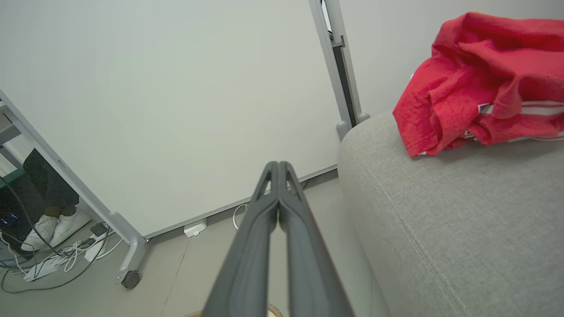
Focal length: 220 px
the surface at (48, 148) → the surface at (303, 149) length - 88.6 cm
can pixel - no can in view
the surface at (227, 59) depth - 63.3 cm
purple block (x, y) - no purple block in this image
